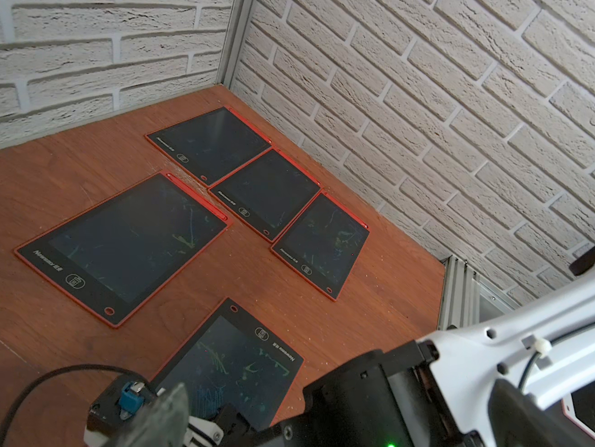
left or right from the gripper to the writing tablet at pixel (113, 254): left
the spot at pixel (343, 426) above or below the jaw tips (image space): below
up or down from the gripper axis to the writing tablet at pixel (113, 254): down
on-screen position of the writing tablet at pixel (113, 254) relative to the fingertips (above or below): above
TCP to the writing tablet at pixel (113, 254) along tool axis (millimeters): 273
